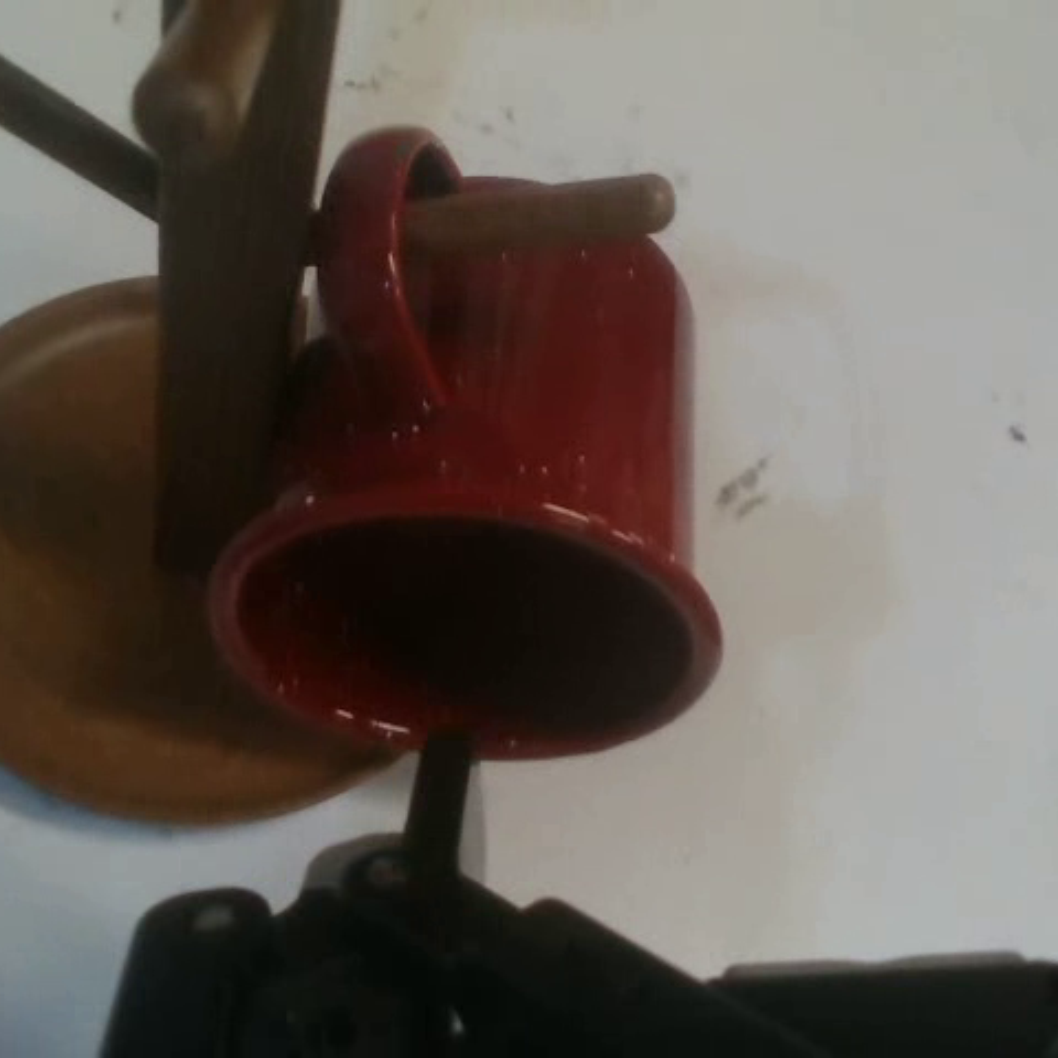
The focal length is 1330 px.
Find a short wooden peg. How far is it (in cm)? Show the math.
Position in the image: (567, 210)
Edge pixels: (403, 227), (673, 204)
Size in the image = sqrt((673 - 403)^2 + (227 - 204)^2) = 271 px
True size ≈ 4.5 cm
Distance from the camera = focal length * true size / size in the image = 1330 * 4.5 / 271 = 22.1 cm
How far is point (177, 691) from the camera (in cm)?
30.9
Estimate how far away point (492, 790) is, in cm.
33.1
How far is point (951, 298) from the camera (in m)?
0.449
